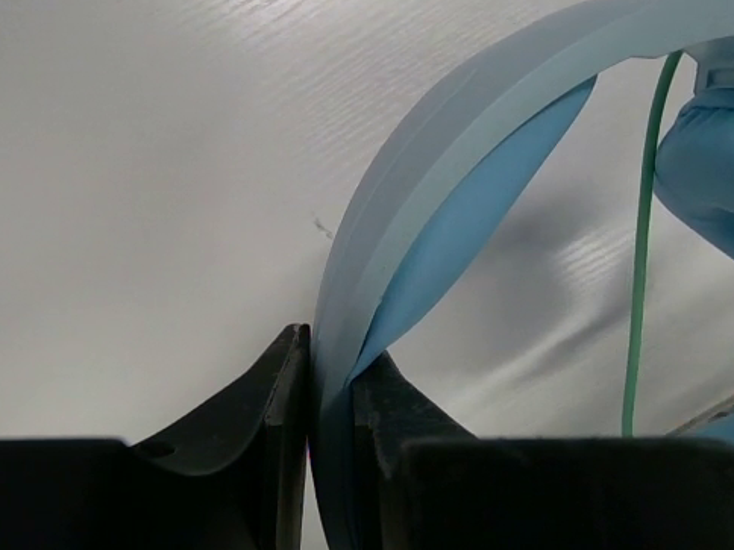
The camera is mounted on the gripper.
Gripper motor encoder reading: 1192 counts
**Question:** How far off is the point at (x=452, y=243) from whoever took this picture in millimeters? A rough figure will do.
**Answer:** 112 mm

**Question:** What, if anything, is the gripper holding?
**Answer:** The gripper is holding a curved, pale blue-grey band with blue material along its inner side.

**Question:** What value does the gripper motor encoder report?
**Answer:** 1192 counts

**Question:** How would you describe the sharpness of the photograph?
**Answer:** Somewhat soft and slightly blurry.

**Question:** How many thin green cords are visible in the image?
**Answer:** One thin green cord is visible.

